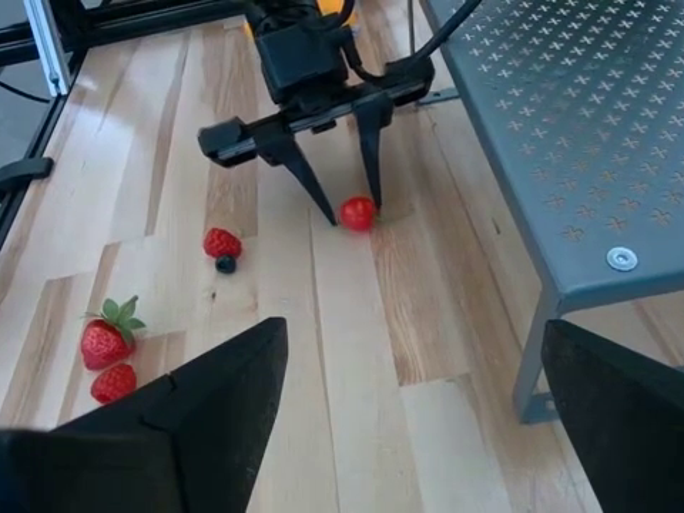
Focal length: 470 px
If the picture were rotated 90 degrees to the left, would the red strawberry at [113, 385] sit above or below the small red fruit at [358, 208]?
below
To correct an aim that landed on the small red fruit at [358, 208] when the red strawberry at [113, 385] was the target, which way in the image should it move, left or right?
left
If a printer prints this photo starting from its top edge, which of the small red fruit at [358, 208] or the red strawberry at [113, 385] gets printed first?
the small red fruit
